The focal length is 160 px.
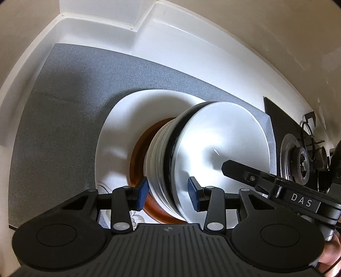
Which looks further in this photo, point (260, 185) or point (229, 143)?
point (229, 143)

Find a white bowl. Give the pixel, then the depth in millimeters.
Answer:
(224, 145), 169 millimeters

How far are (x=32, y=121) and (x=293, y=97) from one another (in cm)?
71.8

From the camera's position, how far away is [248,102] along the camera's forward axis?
1.131 feet

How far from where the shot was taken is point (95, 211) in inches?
3.02

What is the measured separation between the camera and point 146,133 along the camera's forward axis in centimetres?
20.4

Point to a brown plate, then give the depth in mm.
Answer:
(137,153), 193 mm

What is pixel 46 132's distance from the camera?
17.1 centimetres

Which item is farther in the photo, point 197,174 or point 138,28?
point 138,28

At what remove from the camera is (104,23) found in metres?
0.194

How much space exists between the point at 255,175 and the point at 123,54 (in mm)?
262

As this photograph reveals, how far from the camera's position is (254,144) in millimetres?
154

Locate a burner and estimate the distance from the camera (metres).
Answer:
(298, 162), 0.333 metres

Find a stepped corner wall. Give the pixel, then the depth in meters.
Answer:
(132, 26), 0.207 meters

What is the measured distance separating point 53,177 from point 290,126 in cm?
62.0

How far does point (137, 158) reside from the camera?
7.60 inches

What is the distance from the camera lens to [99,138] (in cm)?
16.5

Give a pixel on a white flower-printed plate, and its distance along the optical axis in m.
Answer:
[115, 128], 0.180 m

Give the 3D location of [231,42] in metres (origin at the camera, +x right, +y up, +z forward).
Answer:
(0.159, 0.257, 0.328)

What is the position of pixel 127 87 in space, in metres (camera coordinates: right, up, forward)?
(-0.063, 0.083, 0.227)

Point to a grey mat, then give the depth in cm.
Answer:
(64,102), 18.7 cm

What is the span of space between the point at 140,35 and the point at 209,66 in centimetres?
16.3

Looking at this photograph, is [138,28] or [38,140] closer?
[38,140]
